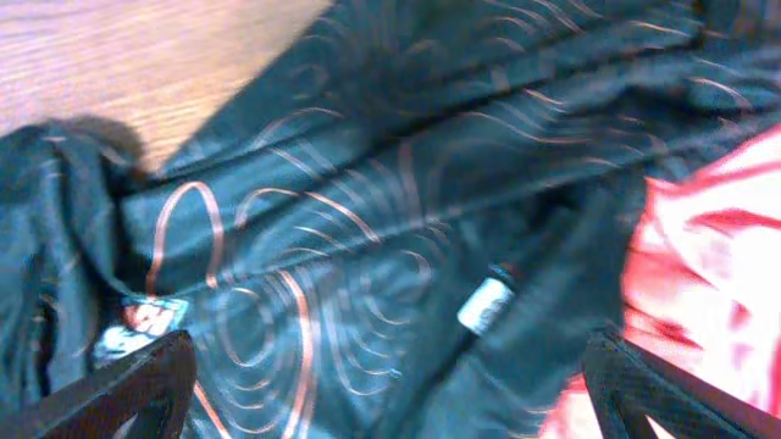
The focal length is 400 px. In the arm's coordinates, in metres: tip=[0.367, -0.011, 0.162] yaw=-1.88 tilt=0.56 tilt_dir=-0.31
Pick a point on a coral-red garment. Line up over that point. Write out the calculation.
Coral-red garment: at (703, 268)
Where the gripper would land: (387, 304)
Gap right in the picture ≈ 0.207 m
Gap up in the picture ≈ 0.026 m
Picture right, in the arm's axes = (cos(yaw), sin(yaw)) = (cos(-1.88), sin(-1.88)) = (-0.304, -0.953)
Picture up, in the arm's axes = (-sin(yaw), cos(yaw)) = (0.953, -0.304)
Move = gap right · picture right + gap up · picture up = 0.207 · (-0.304, -0.953) + 0.026 · (0.953, -0.304) = (-0.038, -0.205) m
Goal = tip + move = (0.367, -0.011) + (-0.038, -0.205) = (0.329, -0.216) m
Length of the move = √((-0.038)² + (-0.205)²) = 0.208 m
Lined up before the move (within 0.02 m)? 0.208 ≥ 0.02, so no
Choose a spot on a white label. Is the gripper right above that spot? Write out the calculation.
White label: at (478, 312)
Where the gripper would land: (387, 304)
Gap right in the picture ≈ 0.061 m
Gap up in the picture ≈ -0.004 m
Picture right, in the arm's axes = (cos(yaw), sin(yaw)) = (cos(-1.88), sin(-1.88)) = (-0.304, -0.953)
Picture up, in the arm's axes = (-sin(yaw), cos(yaw)) = (0.953, -0.304)
Move = gap right · picture right + gap up · picture up = 0.061 · (-0.304, -0.953) + (-0.004) · (0.953, -0.304) = (-0.022, -0.057) m
Goal = tip + move = (0.367, -0.011) + (-0.022, -0.057) = (0.345, -0.068) m
Length of the move = √((-0.022)² + (-0.057)²) = 0.061 m
Lined up (within 0.02 m)? 0.061 ≥ 0.02, so no
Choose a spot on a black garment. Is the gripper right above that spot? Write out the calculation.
Black garment: at (437, 146)
Where the gripper would land: (387, 304)
Gap right in the picture ≈ 0.033 m
Gap up in the picture ≈ 0.106 m
Picture right, in the arm's axes = (cos(yaw), sin(yaw)) = (cos(-1.88), sin(-1.88)) = (-0.304, -0.953)
Picture up, in the arm's axes = (-sin(yaw), cos(yaw)) = (0.953, -0.304)
Move = gap right · picture right + gap up · picture up = 0.033 · (-0.304, -0.953) + 0.106 · (0.953, -0.304) = (0.091, -0.064) m
Goal = tip + move = (0.367, -0.011) + (0.091, -0.064) = (0.458, -0.075) m
Length of the move = √(0.091² + (-0.064)²) = 0.111 m
Lined up (within 0.02 m)? 0.111 ≥ 0.02, so no
